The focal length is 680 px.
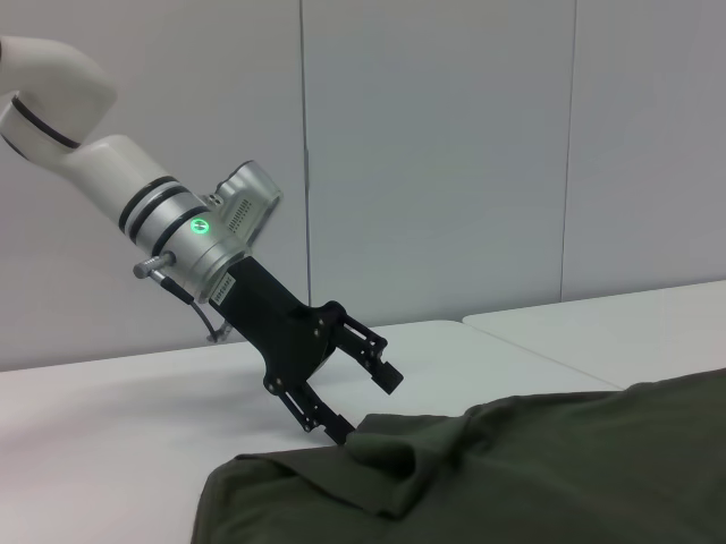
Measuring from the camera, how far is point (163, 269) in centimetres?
53.2

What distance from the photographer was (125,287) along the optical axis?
0.787m

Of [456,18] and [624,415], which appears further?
[456,18]

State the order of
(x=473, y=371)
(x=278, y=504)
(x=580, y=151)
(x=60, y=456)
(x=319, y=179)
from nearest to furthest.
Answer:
(x=278, y=504) → (x=60, y=456) → (x=473, y=371) → (x=319, y=179) → (x=580, y=151)

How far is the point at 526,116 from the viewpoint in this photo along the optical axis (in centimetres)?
95.3

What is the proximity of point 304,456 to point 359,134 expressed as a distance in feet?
1.565

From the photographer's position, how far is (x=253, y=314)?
53.0 centimetres

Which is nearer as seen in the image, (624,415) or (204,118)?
(624,415)

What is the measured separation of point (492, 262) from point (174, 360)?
460 millimetres

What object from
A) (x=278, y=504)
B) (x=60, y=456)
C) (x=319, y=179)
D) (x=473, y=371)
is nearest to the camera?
(x=278, y=504)

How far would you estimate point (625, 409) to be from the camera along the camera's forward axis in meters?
0.592

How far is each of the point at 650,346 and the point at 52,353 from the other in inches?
26.56

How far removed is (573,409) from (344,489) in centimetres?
23.4

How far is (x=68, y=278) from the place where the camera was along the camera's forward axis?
0.761m

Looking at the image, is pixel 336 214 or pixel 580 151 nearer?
pixel 336 214

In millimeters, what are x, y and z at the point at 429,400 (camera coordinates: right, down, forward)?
(55, 118, 637)

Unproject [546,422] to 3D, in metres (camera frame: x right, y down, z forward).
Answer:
(0.143, 0.121, 0.561)

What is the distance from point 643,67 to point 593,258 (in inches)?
11.32

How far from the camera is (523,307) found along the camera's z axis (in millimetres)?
1015

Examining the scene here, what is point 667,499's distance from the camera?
44.3 cm

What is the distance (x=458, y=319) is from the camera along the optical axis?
38.30 inches

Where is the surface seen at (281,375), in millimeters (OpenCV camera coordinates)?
(-68, 79, 532)

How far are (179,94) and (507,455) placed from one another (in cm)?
52.9
